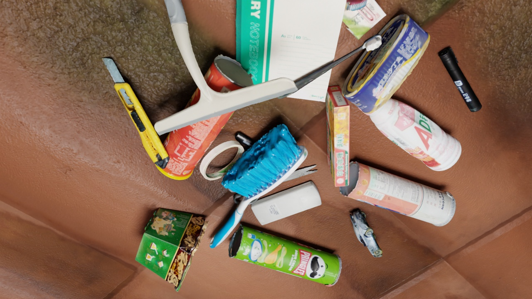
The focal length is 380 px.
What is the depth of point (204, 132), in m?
0.573
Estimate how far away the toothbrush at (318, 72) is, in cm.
57.0
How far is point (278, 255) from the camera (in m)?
0.770
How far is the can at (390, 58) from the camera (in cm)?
57.2
